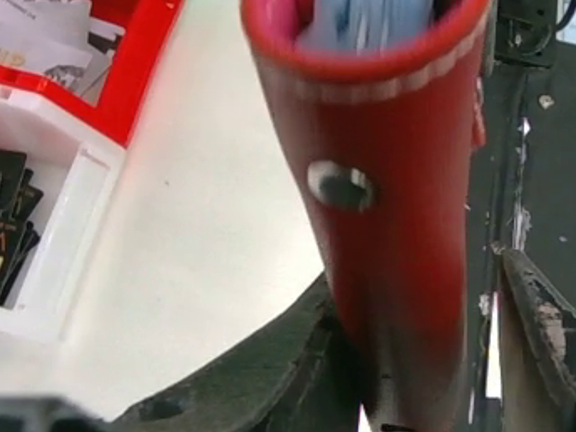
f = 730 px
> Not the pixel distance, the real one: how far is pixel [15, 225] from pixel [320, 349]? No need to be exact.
~39cm
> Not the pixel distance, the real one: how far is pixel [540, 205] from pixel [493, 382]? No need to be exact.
~13cm
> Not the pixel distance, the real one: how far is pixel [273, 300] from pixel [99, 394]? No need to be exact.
~11cm
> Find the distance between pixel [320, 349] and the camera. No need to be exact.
Around 10cm.
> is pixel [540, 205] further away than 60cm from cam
no
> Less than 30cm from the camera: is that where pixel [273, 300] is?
no
